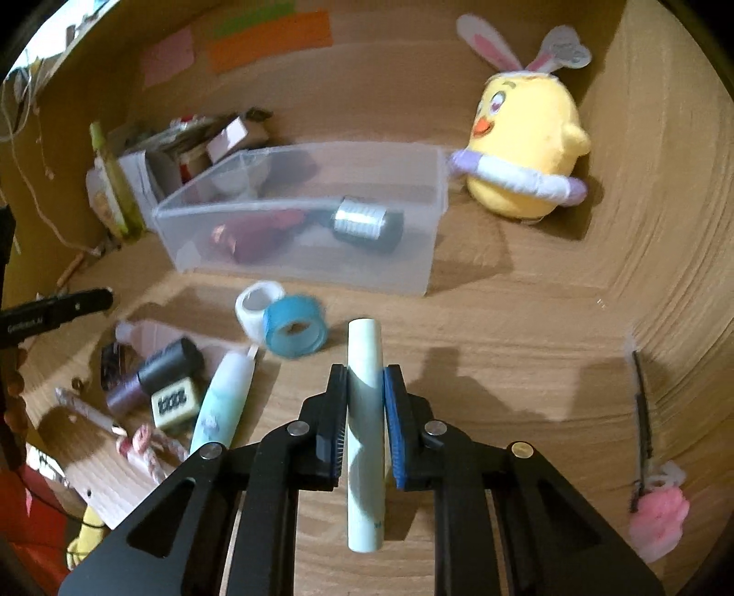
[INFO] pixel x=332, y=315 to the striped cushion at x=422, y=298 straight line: Not found
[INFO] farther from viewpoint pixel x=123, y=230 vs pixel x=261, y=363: Pixel x=123, y=230
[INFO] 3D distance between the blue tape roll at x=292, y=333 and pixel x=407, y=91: 0.35 meters
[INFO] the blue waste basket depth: No blue waste basket visible
